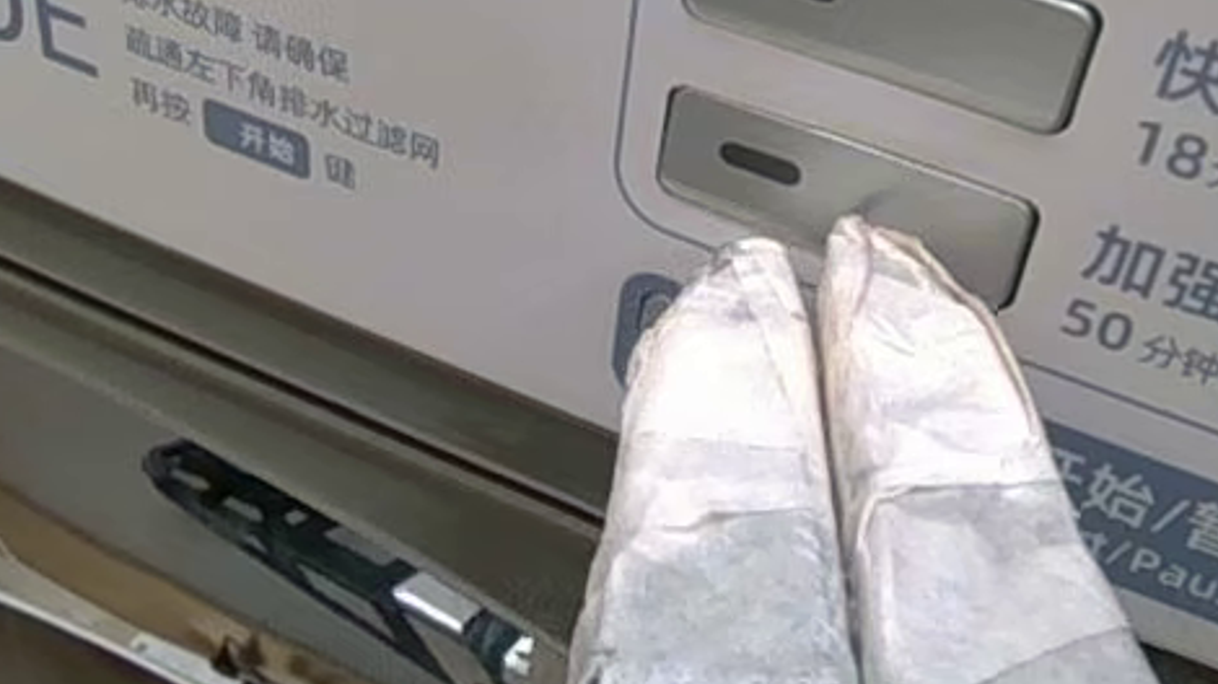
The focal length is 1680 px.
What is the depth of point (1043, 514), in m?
0.098
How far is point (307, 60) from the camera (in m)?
0.141
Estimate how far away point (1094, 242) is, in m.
0.121
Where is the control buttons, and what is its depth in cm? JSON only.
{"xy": [851, 198], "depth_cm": 12.6}
